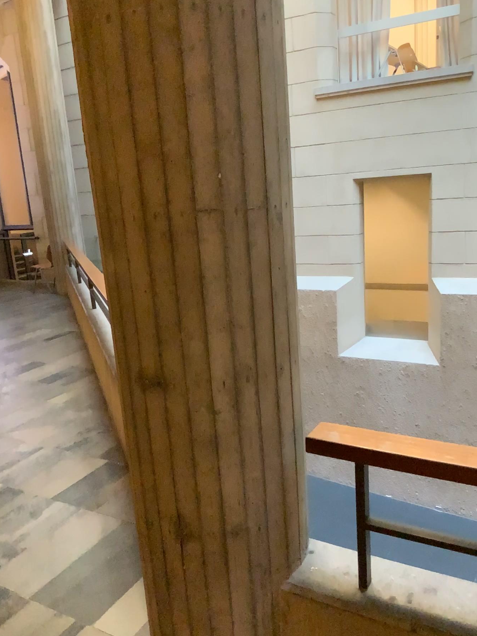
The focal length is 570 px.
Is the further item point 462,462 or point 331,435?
point 331,435

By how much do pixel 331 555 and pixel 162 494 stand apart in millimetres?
567

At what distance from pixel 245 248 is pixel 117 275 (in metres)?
0.34

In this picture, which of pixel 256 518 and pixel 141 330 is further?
pixel 256 518

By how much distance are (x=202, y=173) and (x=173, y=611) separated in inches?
49.0

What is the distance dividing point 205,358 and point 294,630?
89 centimetres

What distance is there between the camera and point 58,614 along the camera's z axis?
2.22m

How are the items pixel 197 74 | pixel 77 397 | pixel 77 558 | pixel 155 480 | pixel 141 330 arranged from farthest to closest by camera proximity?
1. pixel 77 397
2. pixel 77 558
3. pixel 155 480
4. pixel 141 330
5. pixel 197 74

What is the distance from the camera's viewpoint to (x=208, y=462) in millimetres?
1479

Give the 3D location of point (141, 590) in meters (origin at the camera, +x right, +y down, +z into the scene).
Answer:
(-0.38, 1.06, 2.22)

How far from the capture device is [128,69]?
128 cm

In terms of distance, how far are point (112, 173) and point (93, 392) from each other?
3422 mm

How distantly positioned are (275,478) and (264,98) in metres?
0.99

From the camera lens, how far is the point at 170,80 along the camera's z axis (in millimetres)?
1267

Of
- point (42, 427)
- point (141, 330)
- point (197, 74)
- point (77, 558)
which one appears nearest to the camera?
point (197, 74)

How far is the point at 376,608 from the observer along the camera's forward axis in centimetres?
152

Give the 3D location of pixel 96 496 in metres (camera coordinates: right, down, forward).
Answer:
(-0.76, 0.96, 3.05)

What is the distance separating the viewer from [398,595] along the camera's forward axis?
1.54 meters

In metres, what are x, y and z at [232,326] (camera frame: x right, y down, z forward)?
(-0.02, 0.02, 1.42)

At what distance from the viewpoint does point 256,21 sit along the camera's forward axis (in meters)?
1.32

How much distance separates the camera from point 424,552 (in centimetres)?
164

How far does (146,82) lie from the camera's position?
50.2 inches

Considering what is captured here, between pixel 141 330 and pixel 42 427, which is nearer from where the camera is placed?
pixel 141 330
